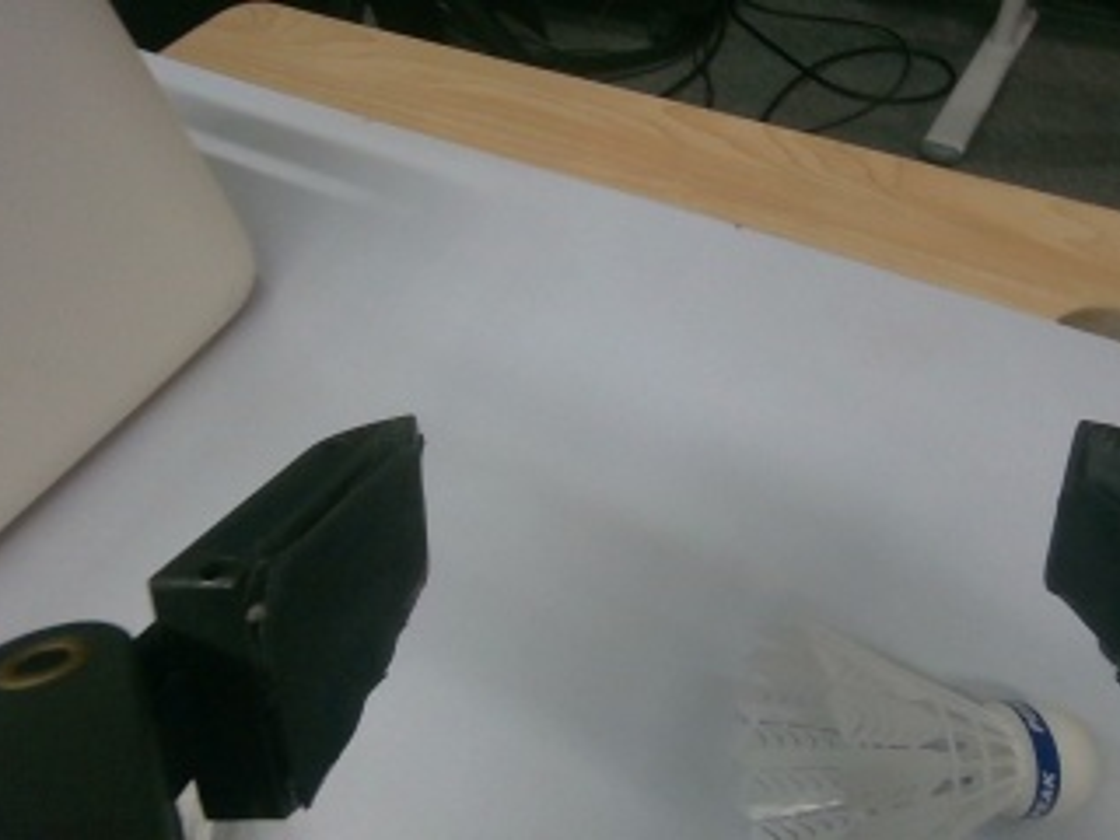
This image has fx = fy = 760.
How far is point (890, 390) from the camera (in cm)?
26.3
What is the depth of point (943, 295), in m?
0.29
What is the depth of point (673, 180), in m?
0.37
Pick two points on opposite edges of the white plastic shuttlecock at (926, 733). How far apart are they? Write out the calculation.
Real size ≈ 8.0 cm
Endpoints: (747, 733), (1083, 733)
Size in the image = 1083 - 747 = 336 px
